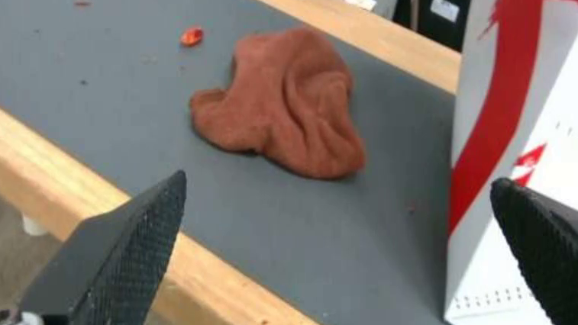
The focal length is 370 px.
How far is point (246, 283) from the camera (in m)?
0.193
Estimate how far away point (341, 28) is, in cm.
58.8
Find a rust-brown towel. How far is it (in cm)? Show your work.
Pixel: (282, 108)
Edges: (193, 122), (348, 97)
Span in pixels = sqrt((348 - 193)^2 + (122 - 97)^2) = 157 px
Actual span ≈ 11.5 cm
Distance from the camera = focal length * actual span / span in pixels = 370 * 11.5 / 157 = 27.1 cm
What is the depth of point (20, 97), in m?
0.247
